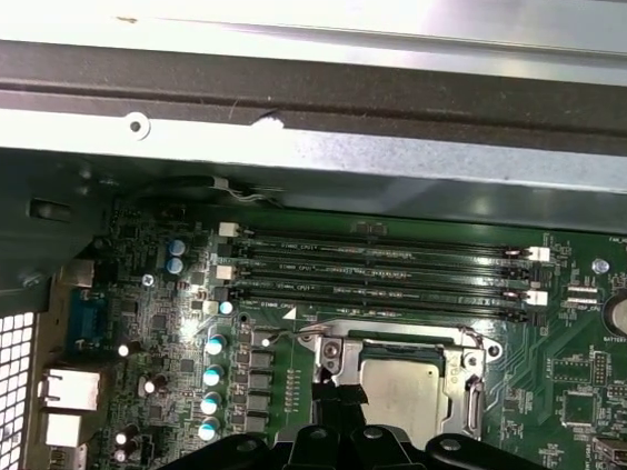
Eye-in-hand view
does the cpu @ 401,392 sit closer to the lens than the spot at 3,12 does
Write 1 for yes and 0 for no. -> 1
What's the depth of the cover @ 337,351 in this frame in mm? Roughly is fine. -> 215
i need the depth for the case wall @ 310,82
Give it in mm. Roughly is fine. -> 74
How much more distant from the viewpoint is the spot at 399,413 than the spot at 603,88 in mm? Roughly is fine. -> 137
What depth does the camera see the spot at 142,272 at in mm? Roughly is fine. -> 222
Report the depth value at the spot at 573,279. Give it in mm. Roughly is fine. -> 223
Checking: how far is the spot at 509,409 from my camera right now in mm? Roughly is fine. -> 219
